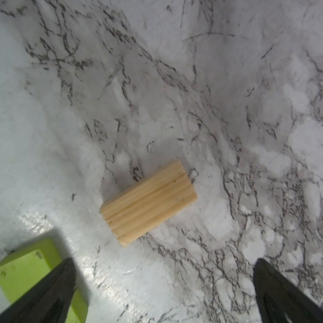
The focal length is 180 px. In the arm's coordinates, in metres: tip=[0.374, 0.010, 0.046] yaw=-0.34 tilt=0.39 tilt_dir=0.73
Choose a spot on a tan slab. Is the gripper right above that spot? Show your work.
Tan slab: at (149, 205)
Going straight down, the gripper lands at: (149, 230)
Offset right in the picture: about -0.002 m
Offset up in the picture: about 0.023 m
Picture right, in the arm's axes = (cos(yaw), sin(yaw)) = (cos(-0.34), sin(-0.34)) = (0.943, -0.333)
Picture up, in the arm's axes = (-sin(yaw), cos(yaw)) = (0.333, 0.943)
Move = offset right * picture right + offset up * picture up = -0.002 * (0.943, -0.333) + 0.023 * (0.333, 0.943) = (0.006, 0.022) m
New position = tip + move = (0.374, 0.010) + (0.006, 0.022) = (0.380, 0.032) m
Length of the move = sqrt(0.006^2 + 0.022^2) = 0.023 m
Lined up (within 0.02 m)? 0.023 >= 0.02, so no
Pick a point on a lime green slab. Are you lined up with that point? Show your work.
Lime green slab: at (25, 269)
Going straight down, the gripper lands at: (149, 230)
Offset right in the picture: about -0.078 m
Offset up in the picture: about -0.008 m
Picture right, in the arm's axes = (cos(yaw), sin(yaw)) = (cos(-0.34), sin(-0.34)) = (0.943, -0.333)
Picture up, in the arm's axes = (-sin(yaw), cos(yaw)) = (0.333, 0.943)
Move = offset right * picture right + offset up * picture up = -0.078 * (0.943, -0.333) + (-0.008) * (0.333, 0.943) = (-0.076, 0.018) m
New position = tip + move = (0.374, 0.010) + (-0.076, 0.018) = (0.298, 0.028) m
Length of the move = sqrt((-0.076)^2 + 0.018^2) = 0.078 m
Lined up (within 0.02 m)? 0.078 >= 0.02, so no
